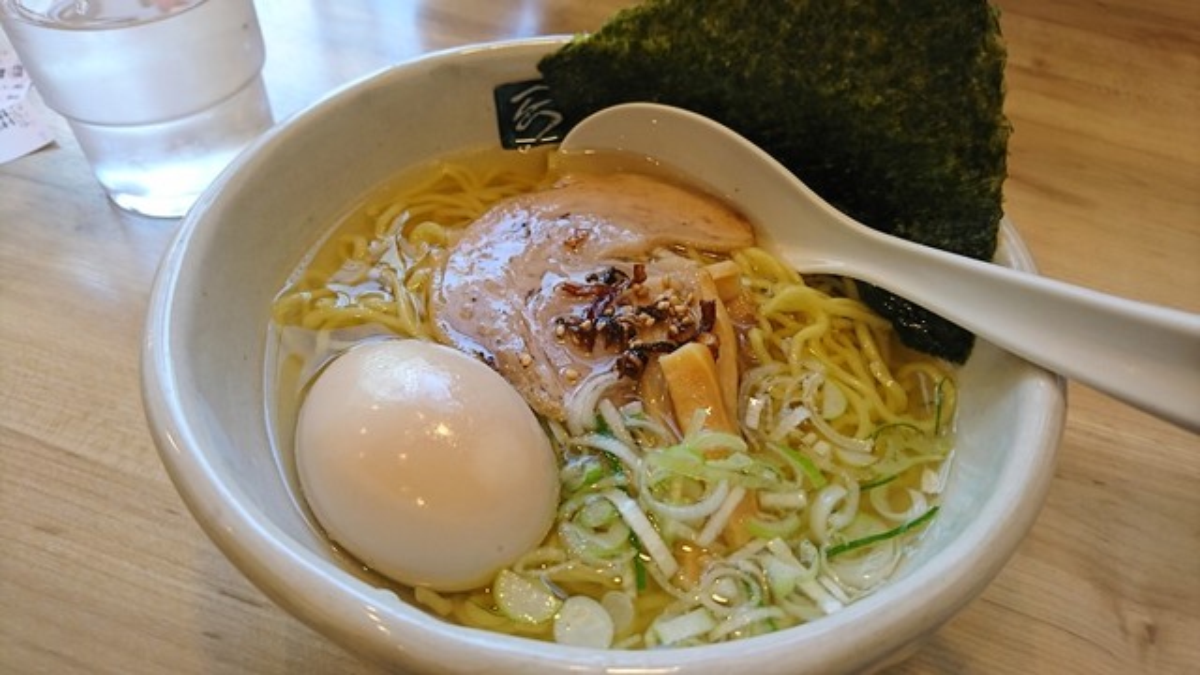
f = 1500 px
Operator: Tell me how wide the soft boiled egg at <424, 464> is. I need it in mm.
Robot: roughly 44 mm
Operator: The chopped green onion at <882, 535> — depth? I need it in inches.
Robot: roughly 11.7 in
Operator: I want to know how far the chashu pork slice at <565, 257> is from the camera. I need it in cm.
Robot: roughly 35.3 cm
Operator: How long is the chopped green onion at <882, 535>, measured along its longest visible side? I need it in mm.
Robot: roughly 23 mm
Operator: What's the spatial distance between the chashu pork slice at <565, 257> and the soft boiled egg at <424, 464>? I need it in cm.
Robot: roughly 8.4 cm
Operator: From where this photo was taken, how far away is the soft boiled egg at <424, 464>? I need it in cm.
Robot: roughly 28.4 cm
